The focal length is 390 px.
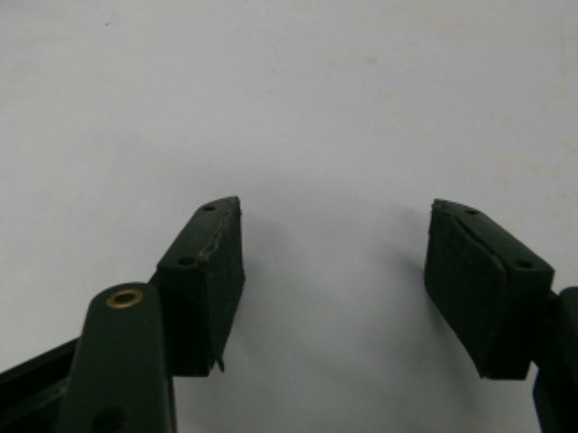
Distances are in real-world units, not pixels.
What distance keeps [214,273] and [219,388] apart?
0.041 m

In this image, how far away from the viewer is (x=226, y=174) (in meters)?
0.127

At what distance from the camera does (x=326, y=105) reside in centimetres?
14.2

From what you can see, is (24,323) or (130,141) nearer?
(24,323)

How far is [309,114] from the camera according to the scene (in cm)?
14.0

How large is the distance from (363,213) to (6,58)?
0.498ft

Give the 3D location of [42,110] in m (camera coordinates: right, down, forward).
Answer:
(-0.088, -0.038, 0.143)

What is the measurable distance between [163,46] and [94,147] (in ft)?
0.178

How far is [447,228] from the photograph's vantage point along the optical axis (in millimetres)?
82

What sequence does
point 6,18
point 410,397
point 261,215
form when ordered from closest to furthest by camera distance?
point 410,397, point 261,215, point 6,18

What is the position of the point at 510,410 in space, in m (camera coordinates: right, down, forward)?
(0.049, 0.043, 0.085)

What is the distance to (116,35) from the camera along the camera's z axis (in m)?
0.163

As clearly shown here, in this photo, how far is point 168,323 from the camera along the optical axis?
0.067 meters

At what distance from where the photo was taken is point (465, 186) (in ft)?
0.405

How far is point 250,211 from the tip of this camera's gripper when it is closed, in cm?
2.7

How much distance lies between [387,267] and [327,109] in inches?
2.48

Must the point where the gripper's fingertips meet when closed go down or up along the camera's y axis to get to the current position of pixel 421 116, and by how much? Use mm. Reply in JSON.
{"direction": "up", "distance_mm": 42}

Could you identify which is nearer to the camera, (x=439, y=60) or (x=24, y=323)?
(x=24, y=323)

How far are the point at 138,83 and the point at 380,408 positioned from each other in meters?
0.136

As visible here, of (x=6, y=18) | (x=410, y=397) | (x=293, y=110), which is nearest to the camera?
(x=410, y=397)

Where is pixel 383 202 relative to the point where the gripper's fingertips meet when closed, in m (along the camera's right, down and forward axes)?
(0.017, -0.011, 0.009)

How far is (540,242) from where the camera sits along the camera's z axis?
113 millimetres

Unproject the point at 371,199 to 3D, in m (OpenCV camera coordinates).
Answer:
(0.026, -0.005, 0.122)

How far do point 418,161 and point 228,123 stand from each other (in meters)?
0.066

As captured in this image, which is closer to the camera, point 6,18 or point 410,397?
point 410,397

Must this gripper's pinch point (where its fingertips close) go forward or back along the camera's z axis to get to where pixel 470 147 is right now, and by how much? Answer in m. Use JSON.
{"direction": "forward", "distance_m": 0.019}

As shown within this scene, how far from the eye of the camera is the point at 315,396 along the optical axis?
0.309 ft
